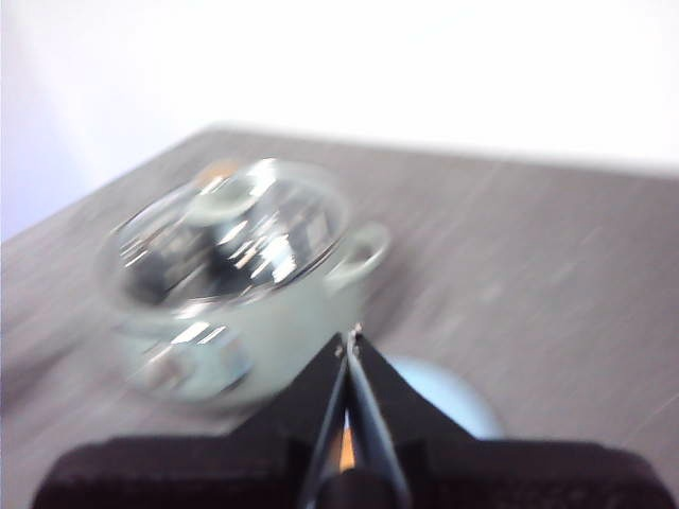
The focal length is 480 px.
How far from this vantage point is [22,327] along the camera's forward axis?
1.971ft

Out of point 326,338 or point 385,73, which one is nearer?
point 326,338

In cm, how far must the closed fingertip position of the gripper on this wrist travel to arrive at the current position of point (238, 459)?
8.0

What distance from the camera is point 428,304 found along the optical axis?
541 millimetres

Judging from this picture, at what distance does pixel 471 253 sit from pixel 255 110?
623 millimetres

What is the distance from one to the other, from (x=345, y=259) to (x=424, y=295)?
0.157 metres

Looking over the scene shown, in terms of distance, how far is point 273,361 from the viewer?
417mm

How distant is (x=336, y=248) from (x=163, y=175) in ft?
2.037

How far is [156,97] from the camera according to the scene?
110.1 cm

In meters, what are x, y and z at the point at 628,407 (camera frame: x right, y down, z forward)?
(0.237, 0.131, 0.406)

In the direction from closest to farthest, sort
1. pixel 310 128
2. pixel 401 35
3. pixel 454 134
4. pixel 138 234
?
1. pixel 138 234
2. pixel 401 35
3. pixel 454 134
4. pixel 310 128

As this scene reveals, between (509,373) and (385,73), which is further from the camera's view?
(385,73)

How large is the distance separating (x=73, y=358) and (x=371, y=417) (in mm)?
556

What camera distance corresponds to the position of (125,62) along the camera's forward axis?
106.7 centimetres

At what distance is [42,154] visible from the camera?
1047mm

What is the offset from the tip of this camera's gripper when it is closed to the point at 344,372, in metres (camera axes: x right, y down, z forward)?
(-0.001, 0.002, -0.023)

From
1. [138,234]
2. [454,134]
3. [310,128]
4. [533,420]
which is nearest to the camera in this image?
[533,420]

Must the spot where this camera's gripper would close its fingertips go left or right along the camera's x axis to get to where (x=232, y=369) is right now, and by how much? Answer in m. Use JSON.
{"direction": "left", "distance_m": 0.097}

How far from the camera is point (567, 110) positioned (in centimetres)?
71.3

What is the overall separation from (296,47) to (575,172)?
53.4 centimetres

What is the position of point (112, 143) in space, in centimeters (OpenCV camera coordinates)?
(-55.2, -25.7, 112.9)

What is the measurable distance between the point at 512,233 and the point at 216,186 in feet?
1.263

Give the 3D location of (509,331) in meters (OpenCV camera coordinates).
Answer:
(0.166, 0.081, 0.492)

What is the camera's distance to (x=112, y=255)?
1.540ft

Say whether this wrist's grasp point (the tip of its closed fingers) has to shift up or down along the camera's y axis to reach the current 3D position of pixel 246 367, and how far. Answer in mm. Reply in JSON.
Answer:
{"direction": "down", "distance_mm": 72}

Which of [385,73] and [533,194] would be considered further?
[385,73]

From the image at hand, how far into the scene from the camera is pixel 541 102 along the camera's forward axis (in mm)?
724
